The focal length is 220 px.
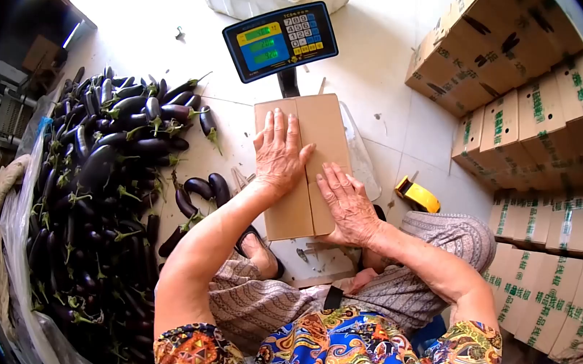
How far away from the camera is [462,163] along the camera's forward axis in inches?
26.96

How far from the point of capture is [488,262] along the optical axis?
259mm

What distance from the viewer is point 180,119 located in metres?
0.679

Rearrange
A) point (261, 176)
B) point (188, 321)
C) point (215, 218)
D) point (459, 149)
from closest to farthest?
point (188, 321) → point (215, 218) → point (261, 176) → point (459, 149)

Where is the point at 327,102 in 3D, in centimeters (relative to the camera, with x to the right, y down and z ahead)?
(7.5, -17.0, 44.8)

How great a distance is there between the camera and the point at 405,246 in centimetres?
32.0

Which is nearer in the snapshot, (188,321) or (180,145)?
(188,321)

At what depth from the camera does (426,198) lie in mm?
607

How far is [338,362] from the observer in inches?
8.98

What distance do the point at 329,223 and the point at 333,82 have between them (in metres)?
0.582

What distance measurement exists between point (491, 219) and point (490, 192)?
0.409 ft

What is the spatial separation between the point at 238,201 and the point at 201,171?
0.478 meters

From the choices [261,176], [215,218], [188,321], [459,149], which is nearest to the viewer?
[188,321]

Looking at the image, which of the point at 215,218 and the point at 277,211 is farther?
the point at 277,211

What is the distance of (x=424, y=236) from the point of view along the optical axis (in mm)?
413

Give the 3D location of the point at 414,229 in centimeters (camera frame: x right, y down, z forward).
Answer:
(30.9, 11.7, 48.7)

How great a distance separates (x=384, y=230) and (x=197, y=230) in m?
0.305

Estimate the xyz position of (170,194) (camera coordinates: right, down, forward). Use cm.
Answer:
(-45.4, 4.1, 74.1)

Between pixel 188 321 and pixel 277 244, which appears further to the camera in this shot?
pixel 277 244

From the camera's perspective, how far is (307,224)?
41.8cm

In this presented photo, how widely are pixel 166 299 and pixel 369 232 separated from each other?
332 millimetres

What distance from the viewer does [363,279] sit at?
1.715 ft

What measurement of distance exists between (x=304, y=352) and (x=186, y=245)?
231 millimetres
